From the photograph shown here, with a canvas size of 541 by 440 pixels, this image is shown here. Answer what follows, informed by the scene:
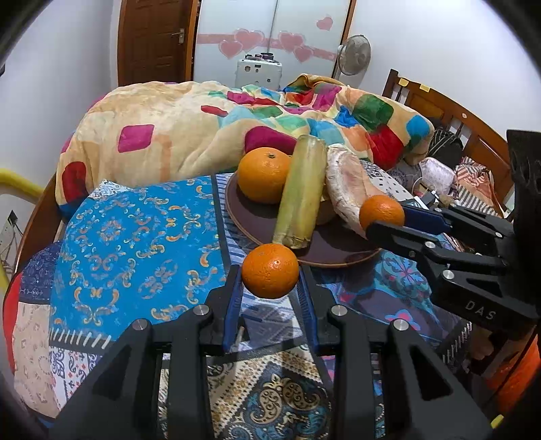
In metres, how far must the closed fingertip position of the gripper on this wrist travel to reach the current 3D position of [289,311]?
0.048

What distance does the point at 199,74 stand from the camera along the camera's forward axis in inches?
58.36

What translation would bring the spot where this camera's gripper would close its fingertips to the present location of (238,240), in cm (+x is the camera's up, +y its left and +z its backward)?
(1.3, 3.1, -6.7)

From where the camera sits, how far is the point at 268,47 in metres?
1.454

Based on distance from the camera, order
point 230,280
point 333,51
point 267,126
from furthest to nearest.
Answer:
1. point 333,51
2. point 267,126
3. point 230,280

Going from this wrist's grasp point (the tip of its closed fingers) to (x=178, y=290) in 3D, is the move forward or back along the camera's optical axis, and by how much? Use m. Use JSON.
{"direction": "forward", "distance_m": 0.022}

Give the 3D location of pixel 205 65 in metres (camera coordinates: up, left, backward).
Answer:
(1.383, 0.596, -1.435)

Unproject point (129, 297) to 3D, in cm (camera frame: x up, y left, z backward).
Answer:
(-6.7, 12.0, -13.7)

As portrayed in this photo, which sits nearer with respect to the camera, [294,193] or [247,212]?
[294,193]

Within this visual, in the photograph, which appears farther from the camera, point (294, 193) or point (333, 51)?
point (333, 51)

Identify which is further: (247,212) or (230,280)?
(247,212)

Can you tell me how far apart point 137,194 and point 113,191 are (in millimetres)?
128

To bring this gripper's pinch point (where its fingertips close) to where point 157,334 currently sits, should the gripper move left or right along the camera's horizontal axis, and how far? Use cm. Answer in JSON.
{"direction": "left", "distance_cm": 4.4}

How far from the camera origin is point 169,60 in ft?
5.341

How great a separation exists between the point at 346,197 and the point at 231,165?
0.295 meters

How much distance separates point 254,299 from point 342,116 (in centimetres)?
75.8

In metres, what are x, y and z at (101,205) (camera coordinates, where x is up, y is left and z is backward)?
(0.016, 0.219, -0.202)

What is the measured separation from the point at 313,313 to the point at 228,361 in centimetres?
8.8

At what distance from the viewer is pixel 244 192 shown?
21.8cm

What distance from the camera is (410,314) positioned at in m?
0.153

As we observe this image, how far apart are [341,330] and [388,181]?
325 millimetres

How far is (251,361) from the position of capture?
0.121 m

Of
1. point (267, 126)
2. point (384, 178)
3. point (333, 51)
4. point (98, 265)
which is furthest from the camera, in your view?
point (333, 51)

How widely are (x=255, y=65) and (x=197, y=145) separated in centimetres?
136.1

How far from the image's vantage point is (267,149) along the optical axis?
0.716ft

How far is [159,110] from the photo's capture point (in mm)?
469

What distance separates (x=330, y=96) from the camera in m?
0.751
